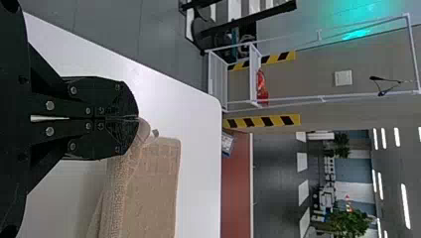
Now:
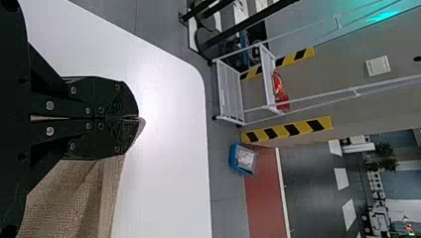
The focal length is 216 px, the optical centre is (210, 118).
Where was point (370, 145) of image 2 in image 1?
[331, 134]
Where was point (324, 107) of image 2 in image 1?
[296, 106]
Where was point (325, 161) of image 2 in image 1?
[290, 146]
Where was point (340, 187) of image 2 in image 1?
[299, 170]
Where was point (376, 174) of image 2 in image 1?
[332, 159]
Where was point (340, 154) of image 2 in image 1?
[304, 140]
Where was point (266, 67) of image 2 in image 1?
[253, 66]
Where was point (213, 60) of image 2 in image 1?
[206, 51]
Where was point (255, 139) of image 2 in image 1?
[235, 125]
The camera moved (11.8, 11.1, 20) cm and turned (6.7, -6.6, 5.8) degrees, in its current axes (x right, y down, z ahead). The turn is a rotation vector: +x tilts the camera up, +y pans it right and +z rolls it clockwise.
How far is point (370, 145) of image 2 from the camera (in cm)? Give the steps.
Same point in image 1: (331, 134)
Lens distortion: small
Corrected for the turn = (331, 134) rotated by (-6.7, 6.6, -5.8) degrees = (370, 147)
Disparity in y = 147 − 145 = 2 px, too small to triangulate
Depth by eye ≈ 721.6 cm
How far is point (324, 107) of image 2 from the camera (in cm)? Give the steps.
Same point in image 1: (296, 106)
Lens distortion: small
Corrected for the turn = (296, 106) rotated by (-6.7, 6.6, -5.8) degrees = (326, 121)
Disparity in y = 121 − 107 = 14 px
Pixels from centre = 121 − 118 = 3 px
Depth = (focal length × move down − pixels from centre × move ahead) ÷ disparity = (216 × 11.1 − 3 × 20) ÷ 14 = (2397.6 − 60) ÷ 14 = 2337.6 ÷ 14 = 167.0 cm
